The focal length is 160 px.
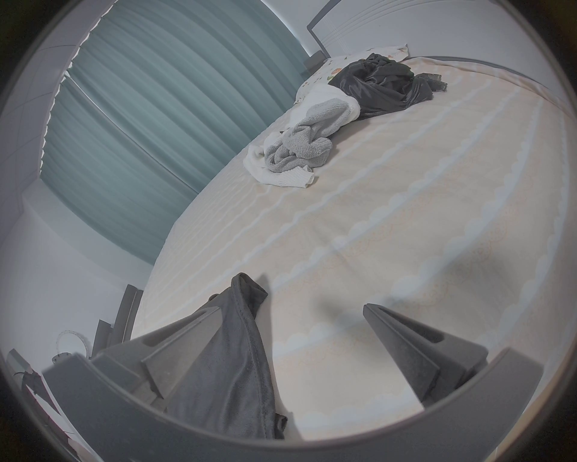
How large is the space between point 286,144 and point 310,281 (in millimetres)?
241

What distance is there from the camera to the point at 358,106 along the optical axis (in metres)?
0.231

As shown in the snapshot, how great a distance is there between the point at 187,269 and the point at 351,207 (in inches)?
18.99

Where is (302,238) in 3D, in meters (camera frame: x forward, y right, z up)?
(0.210, 0.019, -0.009)

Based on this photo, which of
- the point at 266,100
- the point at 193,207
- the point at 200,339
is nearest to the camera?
the point at 200,339

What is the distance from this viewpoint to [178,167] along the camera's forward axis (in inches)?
51.57

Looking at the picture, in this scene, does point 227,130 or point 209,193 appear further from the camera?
point 227,130

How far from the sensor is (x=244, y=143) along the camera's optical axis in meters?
1.347

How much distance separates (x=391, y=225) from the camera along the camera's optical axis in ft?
0.467

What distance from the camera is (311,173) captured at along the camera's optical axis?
255 millimetres

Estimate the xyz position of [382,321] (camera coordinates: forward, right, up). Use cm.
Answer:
(6.8, 5.0, -4.8)

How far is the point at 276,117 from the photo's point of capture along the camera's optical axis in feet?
4.094

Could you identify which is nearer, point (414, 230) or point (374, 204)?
point (414, 230)

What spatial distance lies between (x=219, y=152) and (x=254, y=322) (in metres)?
1.590

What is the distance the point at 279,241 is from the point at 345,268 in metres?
0.112

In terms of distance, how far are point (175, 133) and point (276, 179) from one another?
4.969 ft

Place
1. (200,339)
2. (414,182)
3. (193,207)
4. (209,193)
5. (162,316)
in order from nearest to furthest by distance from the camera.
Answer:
(200,339) < (414,182) < (162,316) < (209,193) < (193,207)

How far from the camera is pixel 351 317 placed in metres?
0.121

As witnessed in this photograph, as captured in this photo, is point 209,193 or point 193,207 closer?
point 209,193

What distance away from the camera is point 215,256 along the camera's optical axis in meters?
0.351

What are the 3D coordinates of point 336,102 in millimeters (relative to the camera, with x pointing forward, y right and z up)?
(227, 88, 233)

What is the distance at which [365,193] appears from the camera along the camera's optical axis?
0.184 meters

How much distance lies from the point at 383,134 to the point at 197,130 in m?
1.556
